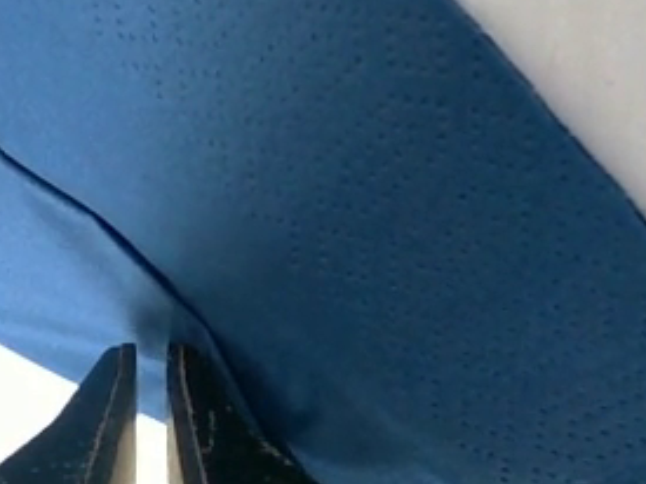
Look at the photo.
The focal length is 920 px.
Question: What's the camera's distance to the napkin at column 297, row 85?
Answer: ~106 millimeters

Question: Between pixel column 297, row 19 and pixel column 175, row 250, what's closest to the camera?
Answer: pixel column 297, row 19

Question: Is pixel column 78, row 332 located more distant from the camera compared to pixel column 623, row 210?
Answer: yes

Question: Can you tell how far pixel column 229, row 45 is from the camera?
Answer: ~108 millimeters

